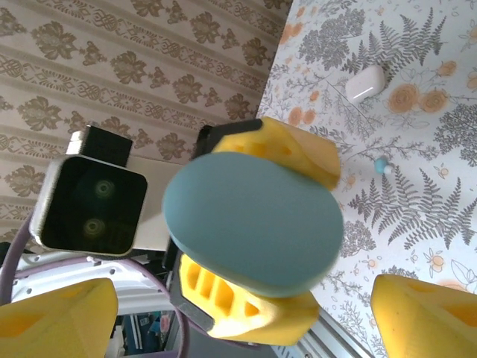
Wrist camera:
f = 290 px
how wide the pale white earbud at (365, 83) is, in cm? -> 4.1cm
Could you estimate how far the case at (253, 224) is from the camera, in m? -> 0.083m
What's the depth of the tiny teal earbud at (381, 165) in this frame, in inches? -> 15.3in
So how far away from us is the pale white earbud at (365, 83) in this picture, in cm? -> 42.0cm
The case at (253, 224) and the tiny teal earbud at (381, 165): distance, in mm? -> 359mm
